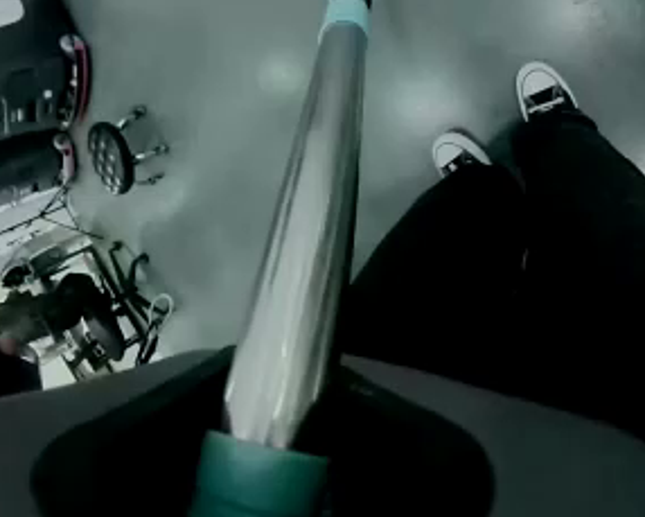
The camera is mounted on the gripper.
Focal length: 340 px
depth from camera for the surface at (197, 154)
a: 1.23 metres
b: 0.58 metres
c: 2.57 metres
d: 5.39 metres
a
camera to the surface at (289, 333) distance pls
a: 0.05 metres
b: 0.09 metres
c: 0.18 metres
b
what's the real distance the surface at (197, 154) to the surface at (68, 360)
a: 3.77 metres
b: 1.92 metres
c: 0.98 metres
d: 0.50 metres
b
